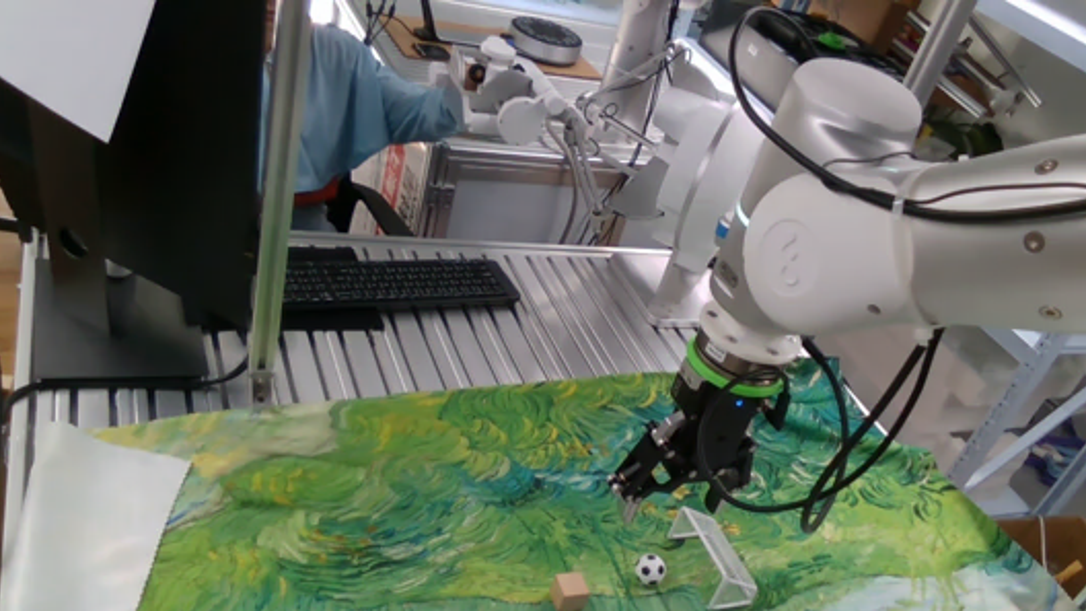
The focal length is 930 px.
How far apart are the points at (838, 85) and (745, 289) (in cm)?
17.0
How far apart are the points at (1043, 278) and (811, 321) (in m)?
0.141
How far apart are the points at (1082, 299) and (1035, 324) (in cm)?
3.7
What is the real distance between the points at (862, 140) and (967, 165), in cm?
13.6
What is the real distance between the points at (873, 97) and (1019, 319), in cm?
22.3
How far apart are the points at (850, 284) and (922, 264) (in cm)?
4.6
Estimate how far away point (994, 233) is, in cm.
46.0
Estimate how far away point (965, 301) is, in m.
0.486
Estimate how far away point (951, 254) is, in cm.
47.9
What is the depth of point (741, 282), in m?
0.736
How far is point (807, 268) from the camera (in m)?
0.547
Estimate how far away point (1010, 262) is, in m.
0.456
